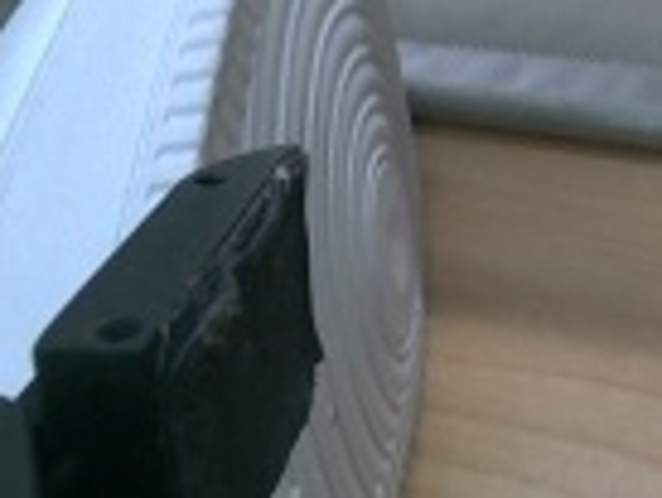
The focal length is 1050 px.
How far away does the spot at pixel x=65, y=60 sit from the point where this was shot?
Its depth is about 0.150 m.
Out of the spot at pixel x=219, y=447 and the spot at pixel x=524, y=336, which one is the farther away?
The spot at pixel x=524, y=336 is further away.
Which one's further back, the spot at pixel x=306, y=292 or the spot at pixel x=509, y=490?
I'd go with the spot at pixel x=509, y=490.
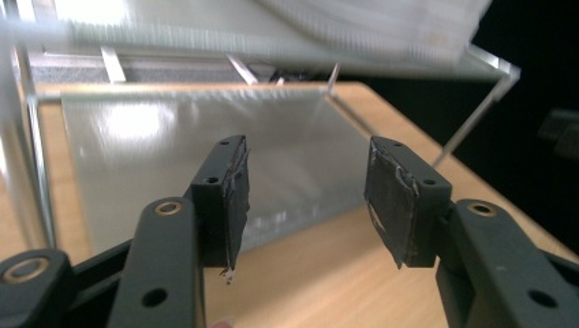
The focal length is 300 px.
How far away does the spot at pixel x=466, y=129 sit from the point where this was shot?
Its depth is about 0.412 m.
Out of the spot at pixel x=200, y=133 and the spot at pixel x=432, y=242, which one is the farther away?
The spot at pixel x=200, y=133 is further away.
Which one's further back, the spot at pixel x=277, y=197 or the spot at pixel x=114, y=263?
I'd go with the spot at pixel x=277, y=197.
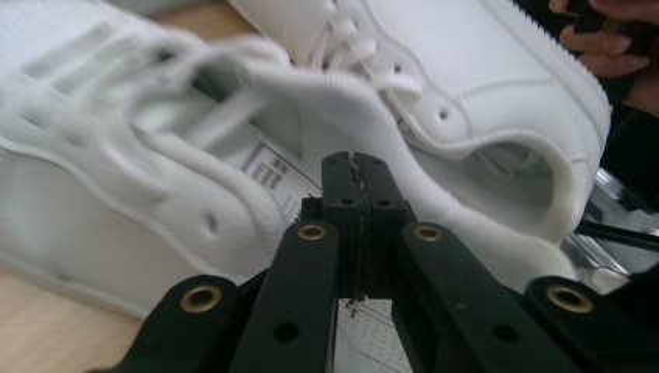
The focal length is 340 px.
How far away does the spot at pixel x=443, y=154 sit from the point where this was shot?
Its depth is about 0.164 m.
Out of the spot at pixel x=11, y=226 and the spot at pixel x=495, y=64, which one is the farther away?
The spot at pixel x=495, y=64 is further away.
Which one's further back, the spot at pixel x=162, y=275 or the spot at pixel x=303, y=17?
I'd go with the spot at pixel x=303, y=17.
